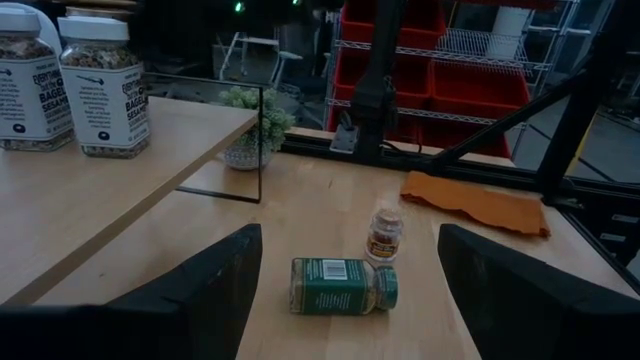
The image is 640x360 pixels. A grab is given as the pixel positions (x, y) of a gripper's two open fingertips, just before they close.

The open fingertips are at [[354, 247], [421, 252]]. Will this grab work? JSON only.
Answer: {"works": false, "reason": "misses"}

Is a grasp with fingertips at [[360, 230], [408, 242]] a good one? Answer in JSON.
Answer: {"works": true}

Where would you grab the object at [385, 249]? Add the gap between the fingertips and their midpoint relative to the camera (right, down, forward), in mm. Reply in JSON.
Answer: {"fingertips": [[361, 230], [407, 242]], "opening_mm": 60, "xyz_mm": [79, 68, 414]}

